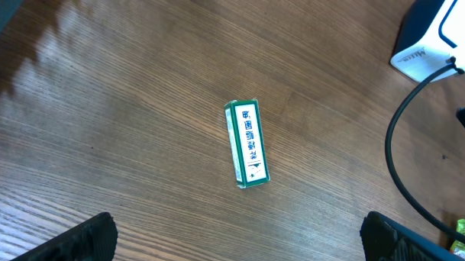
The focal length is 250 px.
How far laterally do the gripper fingers have to travel to be aligned with the white printed label at 249,130? Measure in inches. Answer in JSON. Positive means right. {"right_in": 0.4}
distance from fingertips to the green box at 242,113? Measure in inches. Answer in JSON. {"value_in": 7.3}
if the hand moves 3 in straight ahead, does it still fall short of the white printed label at 249,130
Answer in JSON. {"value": true}
